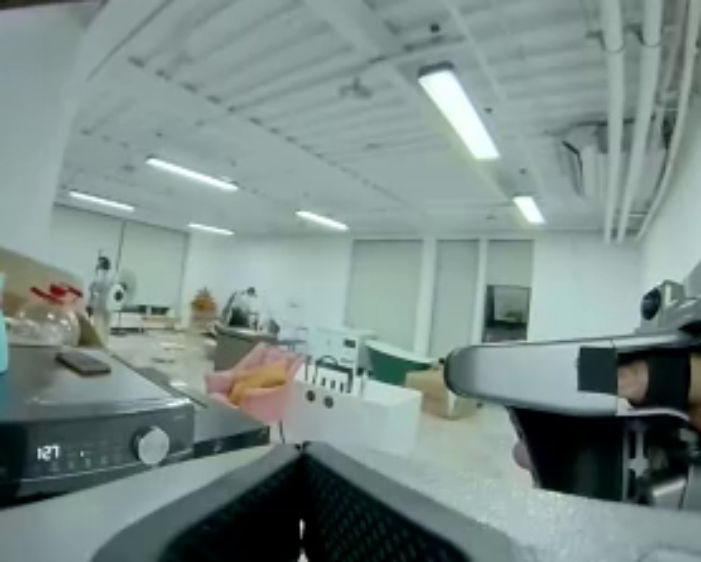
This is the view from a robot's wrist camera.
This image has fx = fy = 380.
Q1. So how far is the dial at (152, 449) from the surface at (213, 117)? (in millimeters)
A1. Best guess: 3201 mm.

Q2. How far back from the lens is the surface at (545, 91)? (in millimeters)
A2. I'd estimate 2415 mm.

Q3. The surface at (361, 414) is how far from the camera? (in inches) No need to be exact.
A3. Around 126 in.

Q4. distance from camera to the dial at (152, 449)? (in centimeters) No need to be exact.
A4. Its depth is about 60 cm.

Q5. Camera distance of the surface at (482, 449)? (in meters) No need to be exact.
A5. Roughly 3.61 m from the viewpoint.

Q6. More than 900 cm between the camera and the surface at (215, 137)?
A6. no

